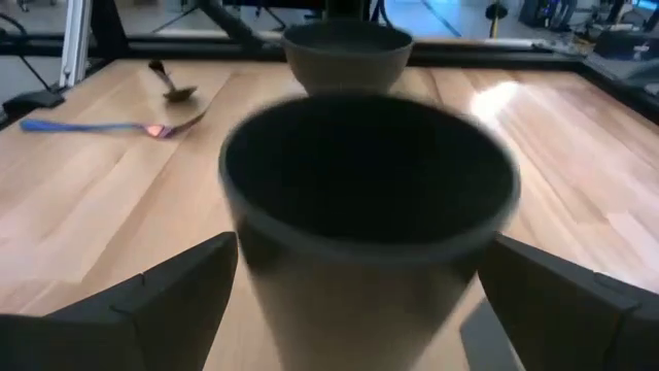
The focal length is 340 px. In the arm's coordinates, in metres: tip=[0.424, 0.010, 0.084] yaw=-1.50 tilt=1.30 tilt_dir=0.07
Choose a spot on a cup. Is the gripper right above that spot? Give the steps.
Cup: pixel (367, 206)
Where the gripper would land: below the picture
Gap right in the picture: about 0.006 m
Gap up in the picture: about 0.028 m
Picture right, in the arm's axes = (cos(yaw), sin(yaw)) = (cos(-1.50), sin(-1.50)) = (0.071, -0.997)
Picture up, in the arm's axes = (-sin(yaw), cos(yaw)) = (0.997, 0.071)
Move = gap right * picture right + gap up * picture up = 0.006 * (0.071, -0.997) + 0.028 * (0.997, 0.071) = (0.028, -0.004) m
Target = tip + move = (0.424, 0.010) + (0.028, -0.004) = (0.452, 0.006) m
Distance to move = sqrt(0.028^2 + (-0.004)^2) = 0.028 m
Lined up (within 0.02 m)? 0.028 >= 0.02, so no
